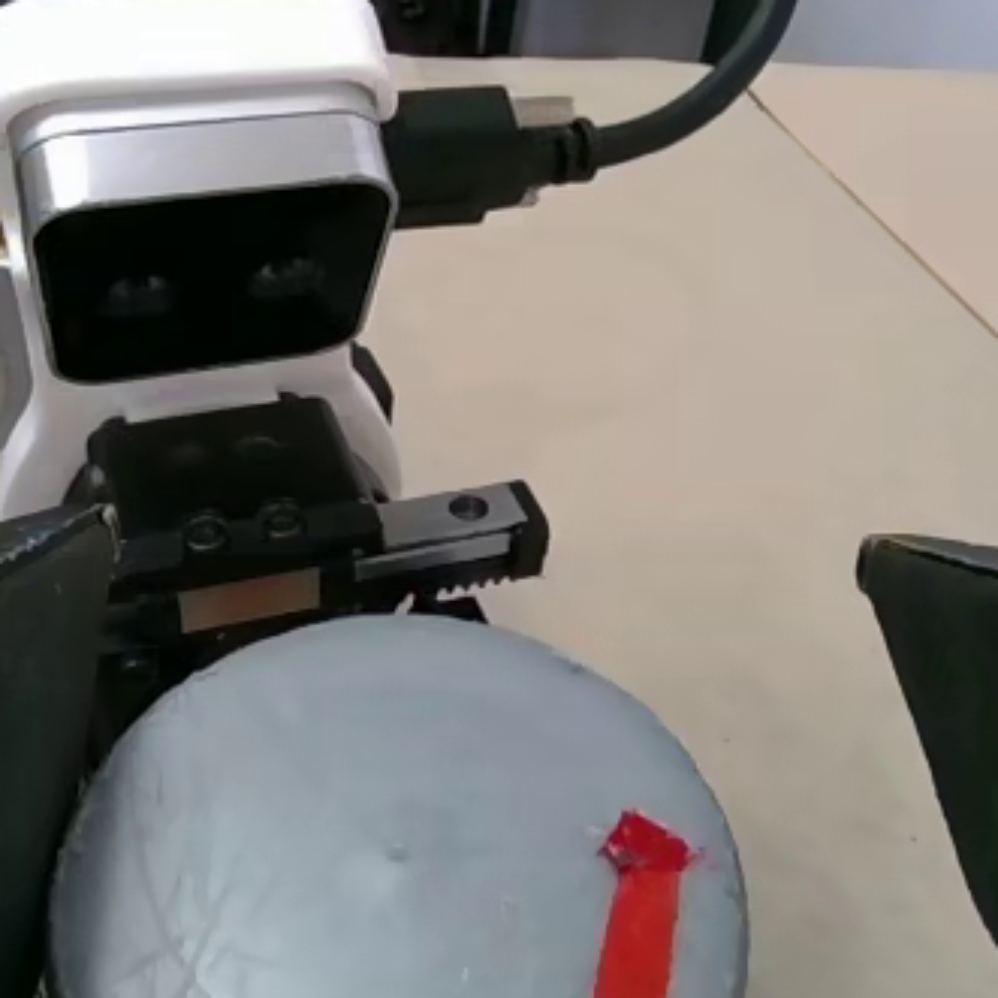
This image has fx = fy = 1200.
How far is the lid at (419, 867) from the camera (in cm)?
7.8
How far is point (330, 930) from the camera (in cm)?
7.2
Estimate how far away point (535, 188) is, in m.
0.163
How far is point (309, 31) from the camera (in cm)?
12.9
